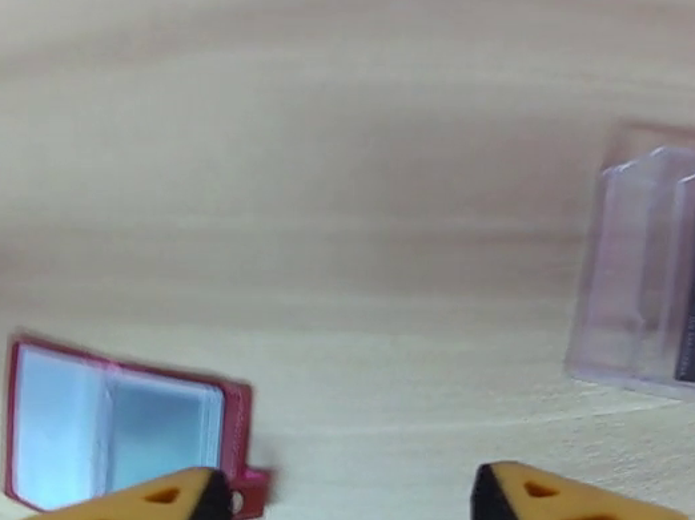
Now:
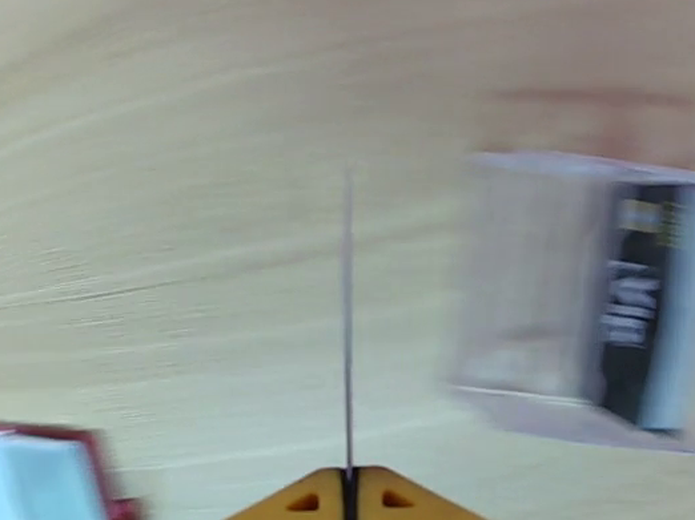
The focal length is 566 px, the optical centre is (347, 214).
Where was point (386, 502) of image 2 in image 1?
on the gripper
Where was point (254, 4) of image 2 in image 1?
[519, 23]
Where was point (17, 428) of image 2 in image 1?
[134, 366]
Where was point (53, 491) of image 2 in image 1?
[163, 443]
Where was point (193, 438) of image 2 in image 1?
[377, 401]
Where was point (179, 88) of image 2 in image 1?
[442, 69]
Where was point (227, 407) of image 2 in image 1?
[428, 371]
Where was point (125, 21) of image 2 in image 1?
[392, 2]
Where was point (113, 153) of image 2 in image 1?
[362, 107]
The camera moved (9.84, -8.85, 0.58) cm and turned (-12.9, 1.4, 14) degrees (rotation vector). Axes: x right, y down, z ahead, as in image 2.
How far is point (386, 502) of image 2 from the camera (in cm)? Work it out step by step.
Same point in image 1: it moves with the camera, so can't triangulate
Estimated depth ≈ 7.9 cm
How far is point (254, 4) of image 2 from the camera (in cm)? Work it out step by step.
Same point in image 1: (519, 23)
Lens distortion: too large to triangulate
Estimated depth ≈ 25.6 cm
